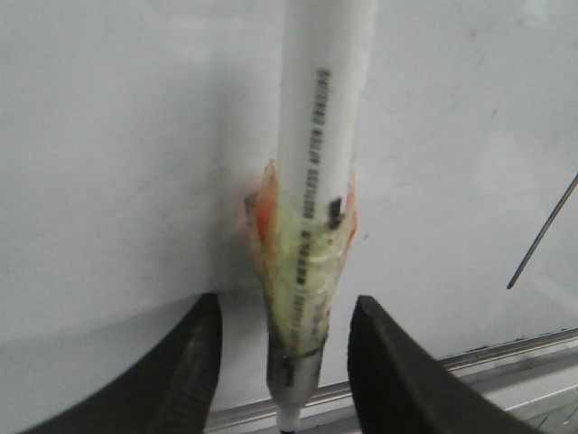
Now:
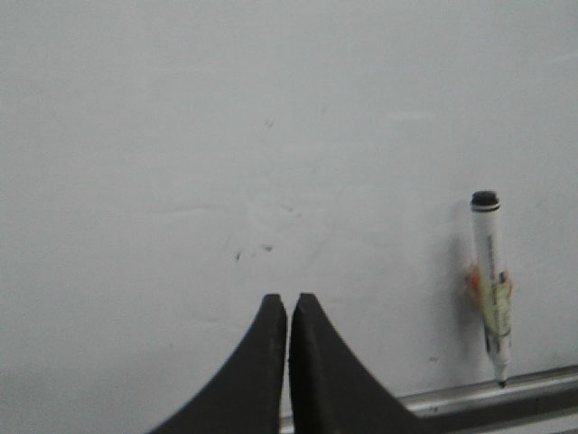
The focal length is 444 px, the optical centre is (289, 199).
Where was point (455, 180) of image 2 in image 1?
out of view
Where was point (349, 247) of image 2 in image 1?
out of view
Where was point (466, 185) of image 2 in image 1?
out of view
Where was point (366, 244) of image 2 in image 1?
out of view
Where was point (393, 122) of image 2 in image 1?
out of view
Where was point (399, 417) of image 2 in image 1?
on the gripper
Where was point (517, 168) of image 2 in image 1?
out of view
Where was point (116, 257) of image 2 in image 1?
out of view
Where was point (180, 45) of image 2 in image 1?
out of view
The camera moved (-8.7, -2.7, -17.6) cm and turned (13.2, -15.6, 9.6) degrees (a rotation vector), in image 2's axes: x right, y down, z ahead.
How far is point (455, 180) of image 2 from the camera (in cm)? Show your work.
In image 1: out of view, so can't triangulate
Depth ≈ 25.1 cm
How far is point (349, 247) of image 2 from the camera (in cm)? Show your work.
In image 1: out of view, so can't triangulate
Depth ≈ 24.7 cm
